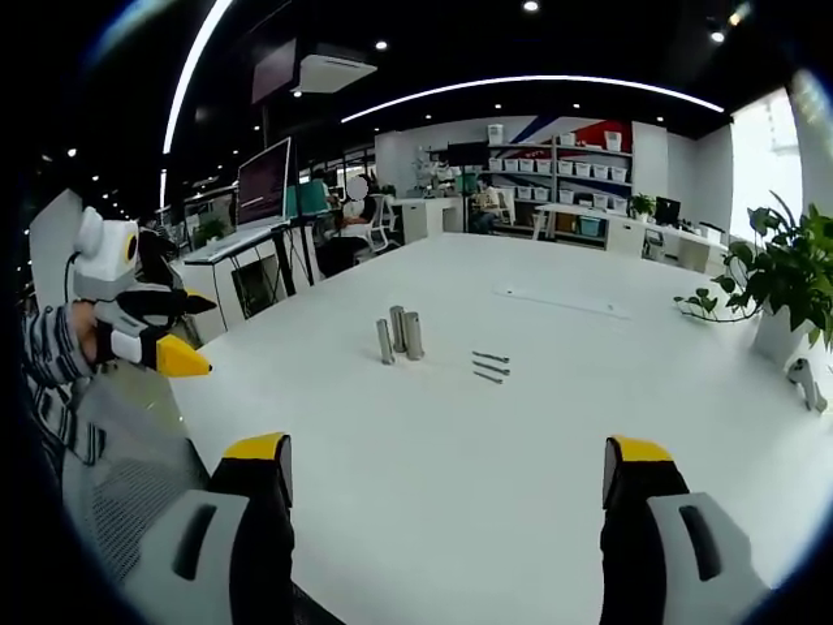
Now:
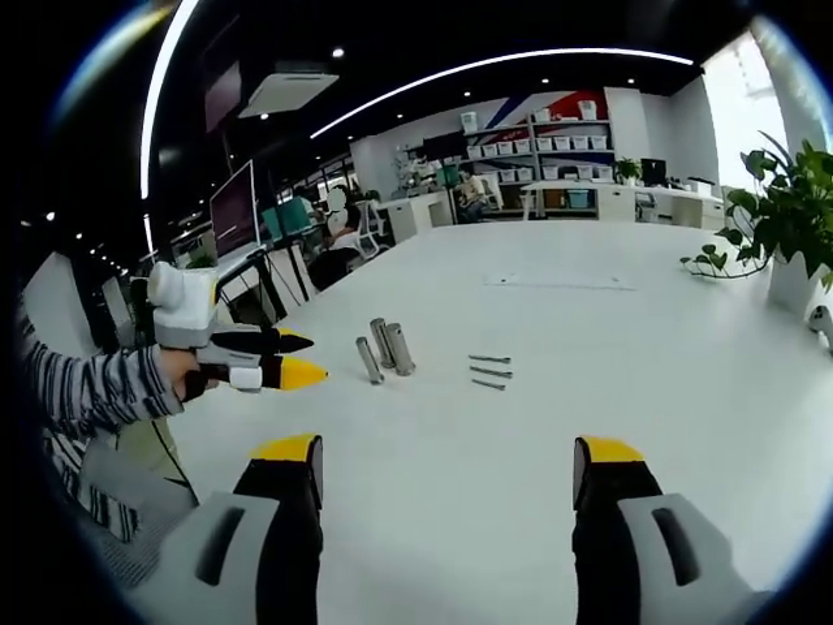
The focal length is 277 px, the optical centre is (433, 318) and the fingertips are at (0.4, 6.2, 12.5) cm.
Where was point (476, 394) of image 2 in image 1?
[477, 386]
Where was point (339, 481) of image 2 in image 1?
[347, 449]
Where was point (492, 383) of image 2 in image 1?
[492, 377]
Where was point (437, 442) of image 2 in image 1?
[440, 420]
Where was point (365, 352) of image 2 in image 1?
[383, 333]
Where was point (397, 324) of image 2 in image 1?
[415, 313]
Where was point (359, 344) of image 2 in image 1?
[379, 325]
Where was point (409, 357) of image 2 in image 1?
[420, 344]
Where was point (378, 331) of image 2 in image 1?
[396, 317]
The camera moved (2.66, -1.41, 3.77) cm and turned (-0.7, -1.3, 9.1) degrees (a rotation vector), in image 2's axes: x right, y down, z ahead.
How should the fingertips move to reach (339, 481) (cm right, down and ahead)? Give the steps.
Same point in image 1: (347, 449)
Lens distortion: too large to triangulate
Depth by eye ~ 21.0 cm
Right of the camera ~ -8.6 cm
Down from the camera ~ 14.8 cm
From the fingertips = (right, down, depth) - fingertips = (-8.6, 14.8, 21.0) - (0.4, 6.2, 12.5) = (-9.0, 8.6, 8.5) cm
Between the fingers? no
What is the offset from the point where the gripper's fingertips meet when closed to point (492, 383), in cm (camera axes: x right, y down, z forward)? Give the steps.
Same point in image 1: (492, 377)
Lens distortion: small
Without the rotation = (492, 377) rotated by (0.7, 1.3, -9.1) degrees = (507, 363)
Shift in y = 363 - 383 = -20 px
Pixels from centre = 363 - 318 = 45 px
Depth = (focal length * move down - pixels from centre * move ahead) / shift = (277 * (-1.41) - 45 * 3.77) / (-20) = (-390.57 - 169.65) / (-20) = -560.22 / (-20) = 28.0 cm
Right of the camera ~ 6.2 cm
Down from the camera ~ 6.8 cm
From the fingertips = (right, down, depth) - fingertips = (6.2, 6.8, 28.0) - (0.4, 6.2, 12.5) = (5.8, 0.6, 15.5) cm
Between the fingers? no
